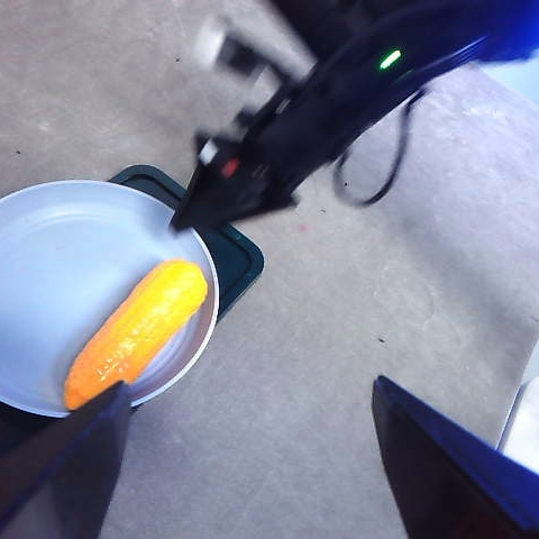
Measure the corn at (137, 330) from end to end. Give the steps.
Physical span ≈ 13.5 cm
Edges: (67, 407), (197, 265)
Span in the image = √((197 - 67)² + (407 - 265)²) = 193 px
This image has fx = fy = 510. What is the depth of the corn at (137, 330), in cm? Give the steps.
Depth = focal length × physical span / span in the image = 510 × 13.5 / 193 = 35.7 cm
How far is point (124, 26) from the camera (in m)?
0.613
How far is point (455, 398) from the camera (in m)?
0.454
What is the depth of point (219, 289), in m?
0.447
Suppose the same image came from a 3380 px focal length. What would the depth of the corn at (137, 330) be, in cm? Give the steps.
Depth = focal length × physical span / span in the image = 3380 × 13.5 / 193 = 236.4 cm
